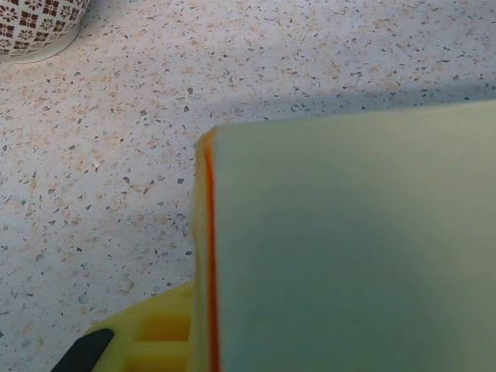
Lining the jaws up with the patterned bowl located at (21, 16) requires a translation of 9.6 centimeters to the left and 6.5 centimeters up.
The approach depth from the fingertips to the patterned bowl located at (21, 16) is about 9.7 centimeters.
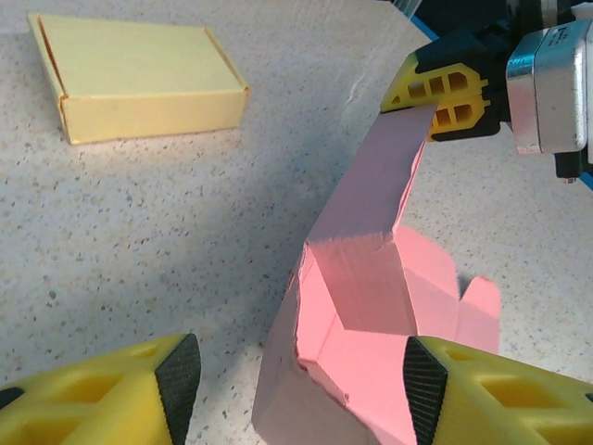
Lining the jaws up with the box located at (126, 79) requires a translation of 13.9 centimeters to the left and 4.5 centimeters up.
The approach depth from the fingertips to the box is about 23.0 centimeters.
